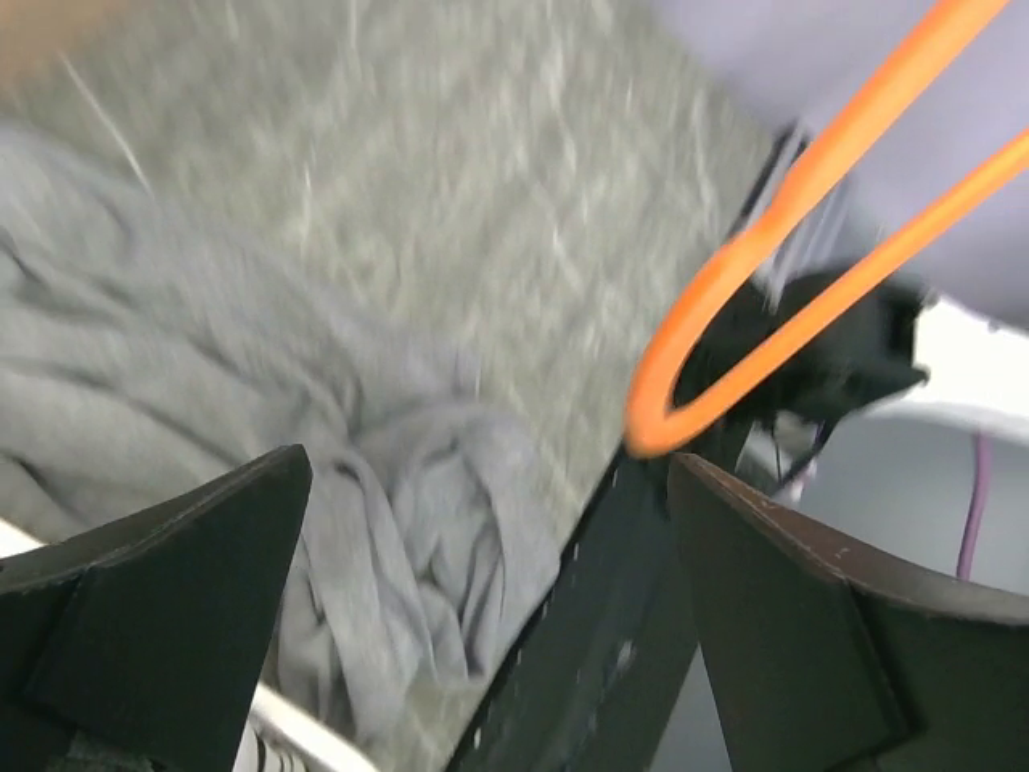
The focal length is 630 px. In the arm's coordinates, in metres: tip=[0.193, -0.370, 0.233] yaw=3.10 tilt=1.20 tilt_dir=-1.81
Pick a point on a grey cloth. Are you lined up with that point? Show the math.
Grey cloth: pixel (169, 353)
Where the gripper would land if it went straight down: (339, 513)
Gap right in the picture ~ -0.082 m
Gap up in the picture ~ 0.073 m
Picture right, in the arm's axes = (cos(yaw), sin(yaw)) = (cos(3.10), sin(3.10)) = (-0.999, 0.042)
Picture up, in the arm's axes = (-sin(yaw), cos(yaw)) = (-0.042, -0.999)
Move = gap right * picture right + gap up * picture up = -0.082 * (-0.999, 0.042) + 0.073 * (-0.042, -0.999) = (0.079, -0.076) m
New position = tip + move = (0.193, -0.370) + (0.079, -0.076) = (0.272, -0.446) m
Length of the move = sqrt(0.079**2 + (-0.076)**2) = 0.110 m
Lined up (within 0.02 m)? 0.110 >= 0.02, so no
